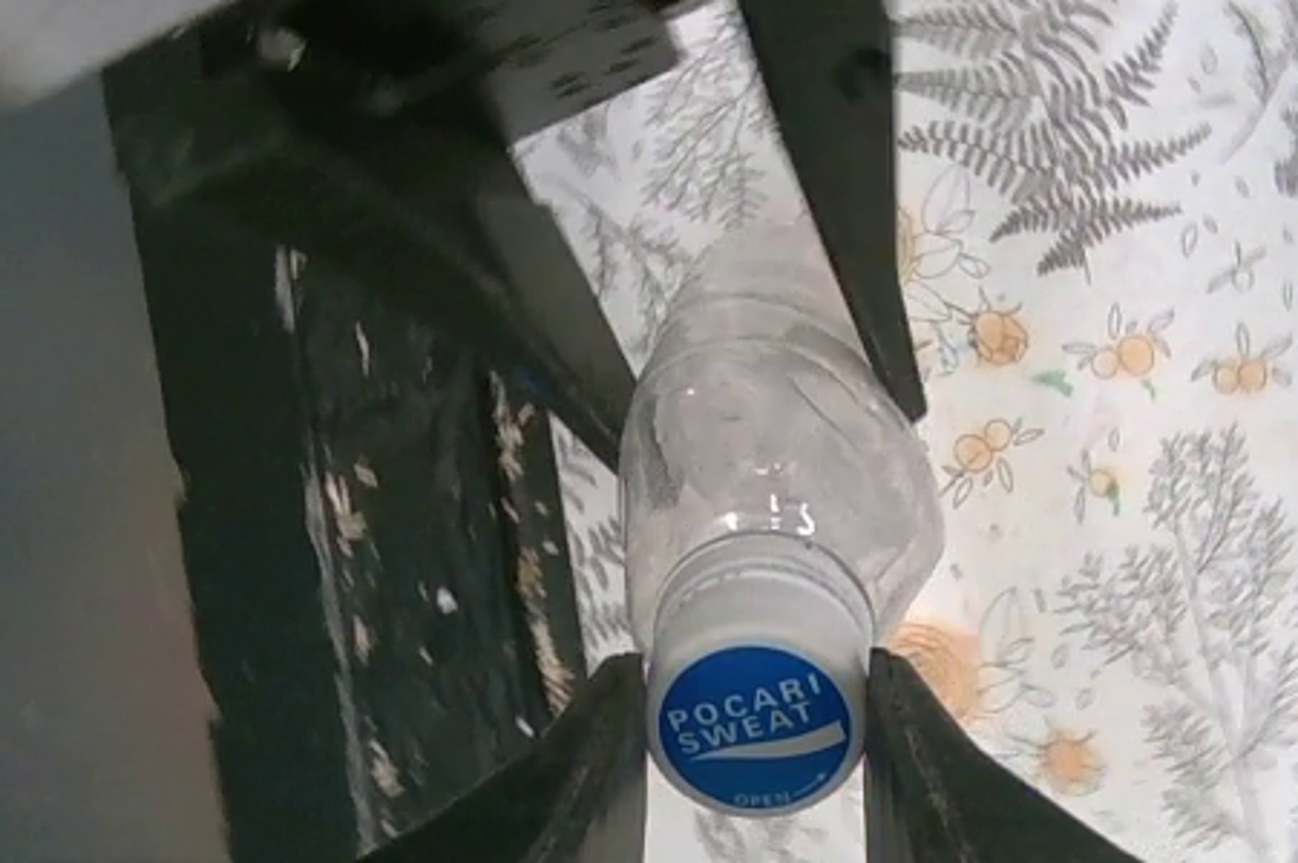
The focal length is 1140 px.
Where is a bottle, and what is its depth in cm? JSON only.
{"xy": [781, 493], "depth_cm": 17.1}
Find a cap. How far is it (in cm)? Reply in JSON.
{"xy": [761, 642], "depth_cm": 14.1}
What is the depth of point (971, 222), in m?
0.374
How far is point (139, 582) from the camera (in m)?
0.411
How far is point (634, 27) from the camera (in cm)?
18.4
